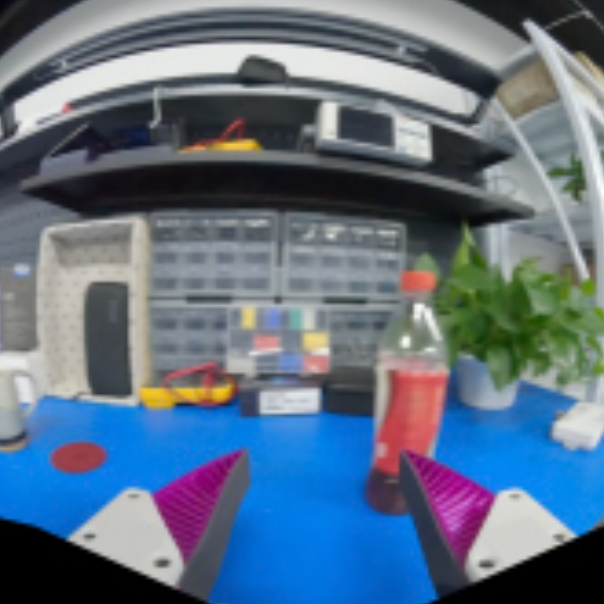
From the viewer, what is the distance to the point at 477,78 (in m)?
0.67

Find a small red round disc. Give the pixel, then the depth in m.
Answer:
[82, 459], 0.295 m

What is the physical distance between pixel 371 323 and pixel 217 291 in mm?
338

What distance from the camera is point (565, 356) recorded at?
1.086 ft

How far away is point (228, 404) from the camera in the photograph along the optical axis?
0.58 meters

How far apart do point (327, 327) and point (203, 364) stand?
0.26 meters

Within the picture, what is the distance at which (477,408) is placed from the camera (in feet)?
1.79

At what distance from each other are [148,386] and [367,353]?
1.519ft

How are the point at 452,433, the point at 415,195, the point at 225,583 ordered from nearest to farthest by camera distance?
the point at 225,583, the point at 452,433, the point at 415,195

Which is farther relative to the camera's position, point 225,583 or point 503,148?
point 503,148

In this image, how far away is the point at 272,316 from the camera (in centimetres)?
61.0

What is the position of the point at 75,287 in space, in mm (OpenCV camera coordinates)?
(-496, -43, 565)

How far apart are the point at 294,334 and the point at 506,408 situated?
1.519ft

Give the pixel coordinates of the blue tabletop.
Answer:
[294,525]

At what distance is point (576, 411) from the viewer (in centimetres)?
37.5

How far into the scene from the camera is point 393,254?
2.288 feet

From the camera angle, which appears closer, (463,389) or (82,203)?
(463,389)

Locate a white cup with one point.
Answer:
[5, 400]

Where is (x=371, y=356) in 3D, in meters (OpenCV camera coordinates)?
(0.154, 0.121, 0.693)

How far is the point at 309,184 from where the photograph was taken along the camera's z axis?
0.65m

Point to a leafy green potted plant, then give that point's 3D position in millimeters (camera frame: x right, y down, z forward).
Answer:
[521, 316], at (320, 15, 388)
